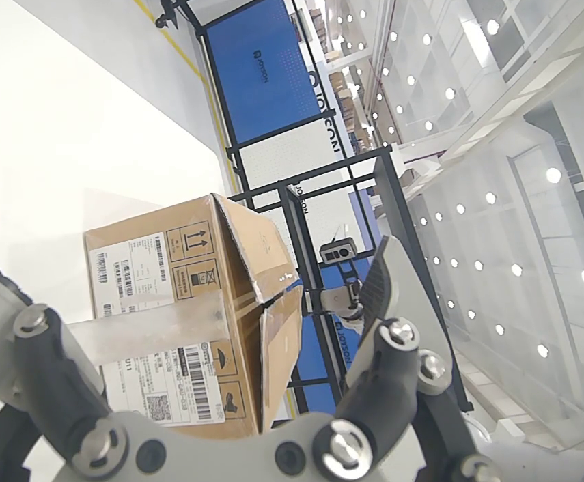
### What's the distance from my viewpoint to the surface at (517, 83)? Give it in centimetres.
426 cm

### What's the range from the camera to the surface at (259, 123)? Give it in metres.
3.36 m

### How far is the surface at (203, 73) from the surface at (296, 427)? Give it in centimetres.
381 cm

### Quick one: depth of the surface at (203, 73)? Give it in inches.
129 in

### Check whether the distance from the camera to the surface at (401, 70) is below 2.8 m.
no

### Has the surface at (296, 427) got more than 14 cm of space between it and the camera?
no

